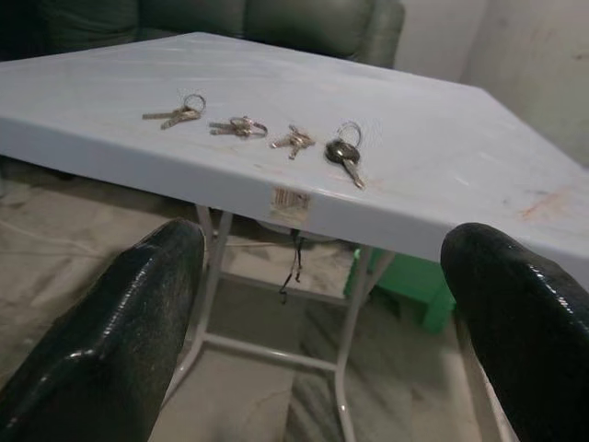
* **depth to the black-headed key located at (342,154):** 36.0 centimeters
* **pixel (220,155) depth (from camera):** 33.1 centimeters
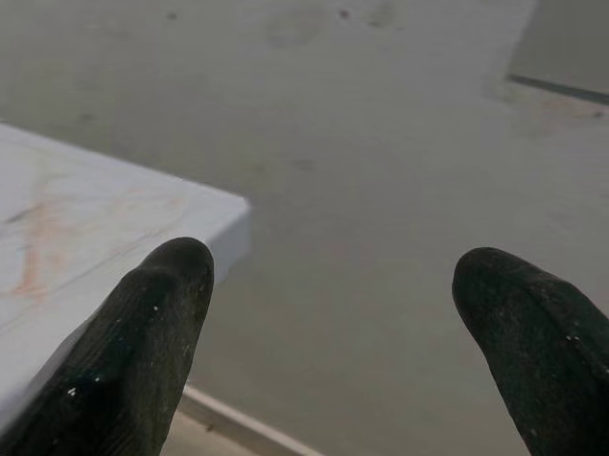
* **depth to pixel (342,180):** 46.5 centimeters
* **the table located at (83,238) depth (from camera):** 23.7 centimeters
